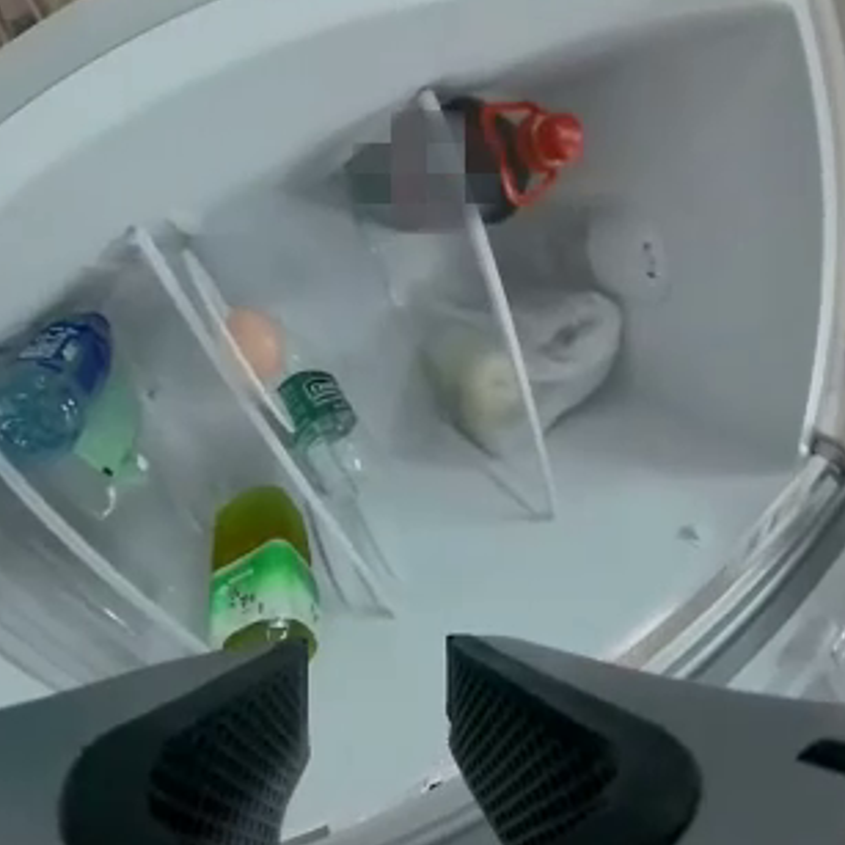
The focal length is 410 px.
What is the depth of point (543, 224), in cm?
48.6
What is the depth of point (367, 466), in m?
0.64
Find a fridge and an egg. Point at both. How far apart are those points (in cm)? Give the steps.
Fridge: pixel (645, 571), depth ≈ 34.3 cm
Egg: pixel (260, 337), depth ≈ 28.3 cm
Difference across the image ≈ 38.4 cm
Depth difference = 34.3 - 28.3 = 6.0 cm
Total distance = sqrt(difference across the image^2 + depth difference^2) = sqrt(38.4^2 + 6.0^2) = 38.9 cm
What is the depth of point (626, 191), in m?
0.35
